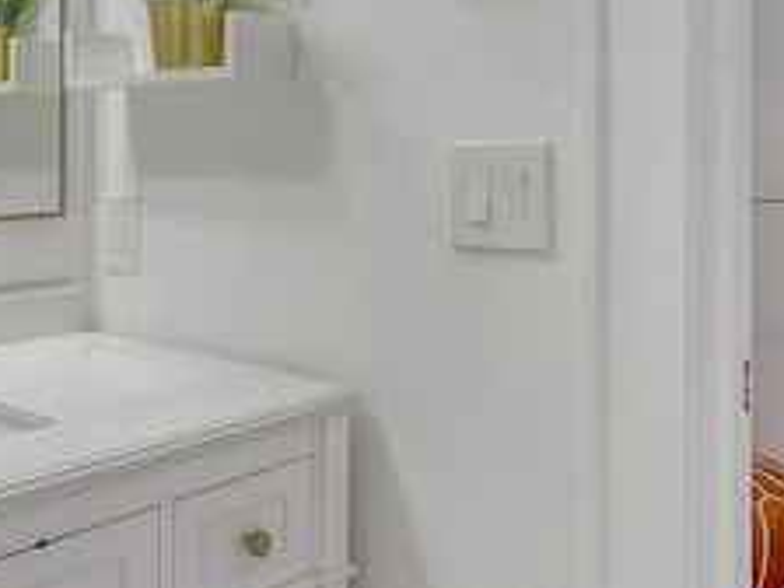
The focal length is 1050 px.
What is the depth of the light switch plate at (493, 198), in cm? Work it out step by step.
Edges: (499, 141), (499, 252)
True size ≈ 13.0 cm
Apparent size = 252 − 141 = 111 px
Depth = focal length × true size / apparent size = 1050 × 13.0 / 111 = 123.0 cm
